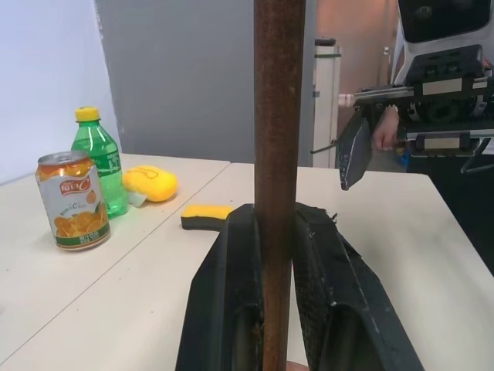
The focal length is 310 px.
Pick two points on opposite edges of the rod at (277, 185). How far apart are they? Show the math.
Real size ≈ 1.2 cm
Edge pixels: (255, 185), (296, 185)
Size in the image = 296 − 255 = 41 px
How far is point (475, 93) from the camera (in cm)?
16.8
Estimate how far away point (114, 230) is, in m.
0.414
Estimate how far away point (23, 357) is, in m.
0.240
